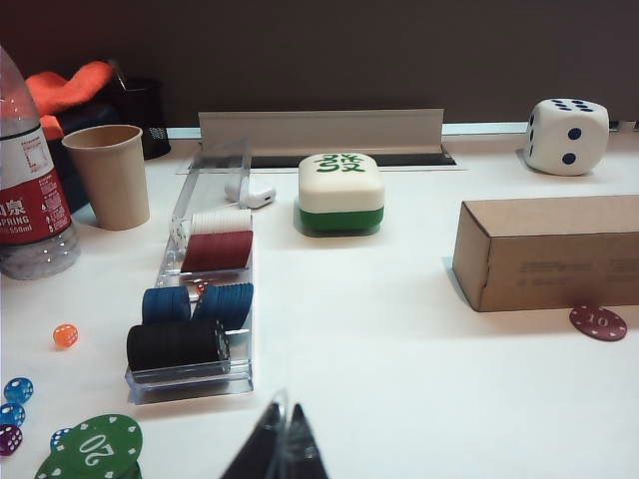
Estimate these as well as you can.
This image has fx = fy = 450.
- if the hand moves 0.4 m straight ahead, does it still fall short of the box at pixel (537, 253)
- Nope
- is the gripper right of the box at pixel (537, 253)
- Nope
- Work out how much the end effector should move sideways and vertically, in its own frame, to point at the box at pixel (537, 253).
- 0.161 m to the right, then 0.091 m down.
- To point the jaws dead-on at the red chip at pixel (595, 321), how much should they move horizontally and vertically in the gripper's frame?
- 0.207 m to the right, then 0.139 m down.
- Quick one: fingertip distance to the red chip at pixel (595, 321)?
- About 0.324 m.
